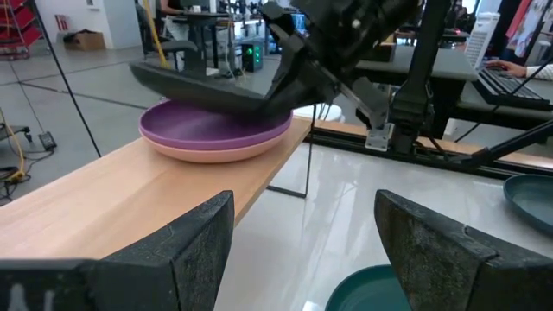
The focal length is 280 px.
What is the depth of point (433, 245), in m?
0.070
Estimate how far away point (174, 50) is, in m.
2.857
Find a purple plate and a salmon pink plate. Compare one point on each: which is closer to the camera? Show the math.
Purple plate: pixel (217, 129), depth ≈ 36.5 cm
Salmon pink plate: pixel (212, 154), depth ≈ 29.2 cm
Compare the depths: 29.2 < 36.5
Closer to the camera: salmon pink plate
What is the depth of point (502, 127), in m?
0.830
